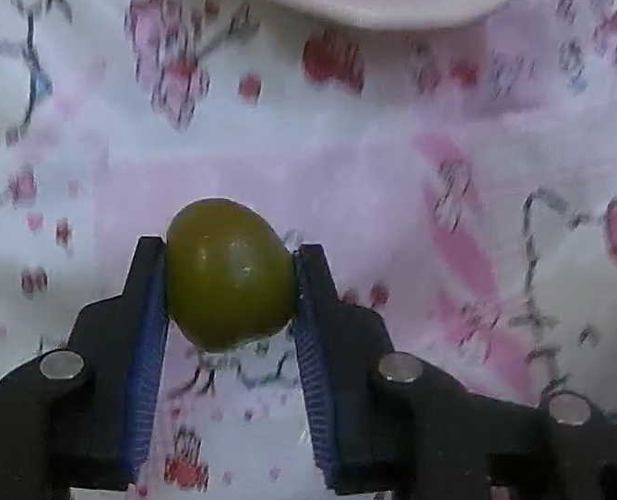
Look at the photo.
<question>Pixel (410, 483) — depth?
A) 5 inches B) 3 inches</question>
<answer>B</answer>
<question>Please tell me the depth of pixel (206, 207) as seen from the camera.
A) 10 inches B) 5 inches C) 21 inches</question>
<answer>B</answer>
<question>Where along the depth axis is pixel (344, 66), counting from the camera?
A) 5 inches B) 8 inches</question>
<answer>B</answer>
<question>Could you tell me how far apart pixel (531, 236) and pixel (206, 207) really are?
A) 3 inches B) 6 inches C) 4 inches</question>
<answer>B</answer>
